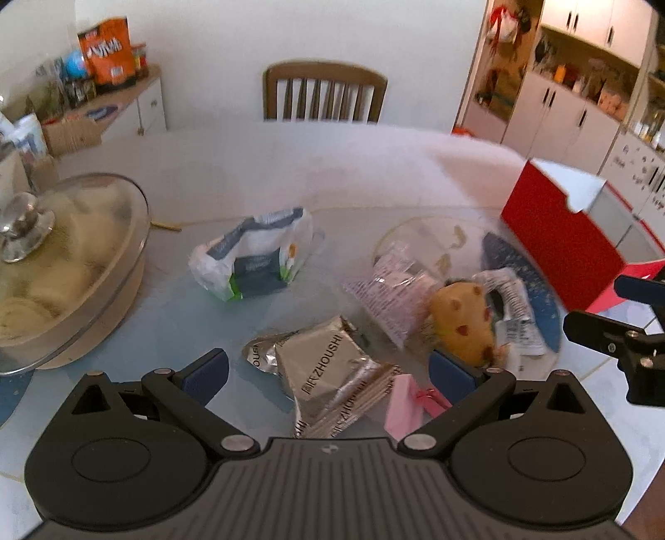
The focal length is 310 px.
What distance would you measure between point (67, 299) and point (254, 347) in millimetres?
161

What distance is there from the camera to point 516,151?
219.3 centimetres

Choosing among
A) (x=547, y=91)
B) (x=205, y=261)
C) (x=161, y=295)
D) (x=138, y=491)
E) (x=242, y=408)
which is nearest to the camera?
(x=138, y=491)

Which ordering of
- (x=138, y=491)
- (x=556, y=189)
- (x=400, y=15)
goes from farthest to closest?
(x=400, y=15) → (x=556, y=189) → (x=138, y=491)

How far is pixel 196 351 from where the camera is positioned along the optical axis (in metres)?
0.24

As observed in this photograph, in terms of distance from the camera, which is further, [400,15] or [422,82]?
[422,82]

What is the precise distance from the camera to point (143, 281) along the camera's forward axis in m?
0.28

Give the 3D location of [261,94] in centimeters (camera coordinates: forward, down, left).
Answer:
(105.5, -72.2, 26.7)

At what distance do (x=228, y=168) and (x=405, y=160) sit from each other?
300mm

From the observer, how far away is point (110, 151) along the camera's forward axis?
46.1cm

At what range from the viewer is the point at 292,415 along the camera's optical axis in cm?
21.7

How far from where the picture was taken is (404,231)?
376mm

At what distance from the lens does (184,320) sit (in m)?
0.26

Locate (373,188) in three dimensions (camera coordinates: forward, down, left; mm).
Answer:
(434, -128, -64)

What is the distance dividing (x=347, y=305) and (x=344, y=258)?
6.0 centimetres

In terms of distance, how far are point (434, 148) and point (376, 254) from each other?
0.37 meters

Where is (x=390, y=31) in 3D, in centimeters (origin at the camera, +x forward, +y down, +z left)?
(93.5, -97.9, -24.3)

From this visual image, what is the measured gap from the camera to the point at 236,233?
0.798 ft

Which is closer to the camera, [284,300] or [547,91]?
[284,300]

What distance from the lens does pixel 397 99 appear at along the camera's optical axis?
1.19 meters

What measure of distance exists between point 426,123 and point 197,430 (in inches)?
60.67

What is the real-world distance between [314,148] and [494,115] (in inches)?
108.45

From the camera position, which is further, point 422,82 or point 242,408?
point 422,82
